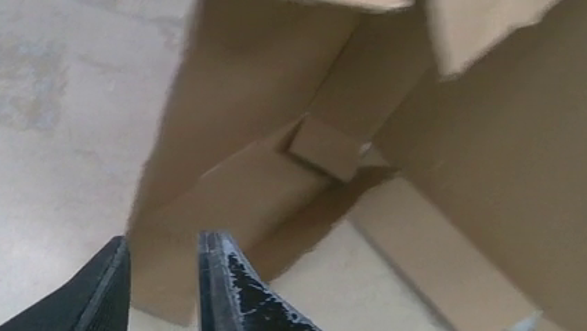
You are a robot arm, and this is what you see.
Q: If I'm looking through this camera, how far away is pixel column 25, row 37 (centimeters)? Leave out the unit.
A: 41.8
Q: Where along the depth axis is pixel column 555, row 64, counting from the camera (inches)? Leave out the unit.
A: 14.6
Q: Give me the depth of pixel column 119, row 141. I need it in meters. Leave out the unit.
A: 0.420
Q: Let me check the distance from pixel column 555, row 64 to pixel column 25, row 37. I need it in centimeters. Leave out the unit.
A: 35.7
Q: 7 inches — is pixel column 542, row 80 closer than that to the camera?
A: No
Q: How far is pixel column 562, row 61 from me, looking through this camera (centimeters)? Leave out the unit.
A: 36.7
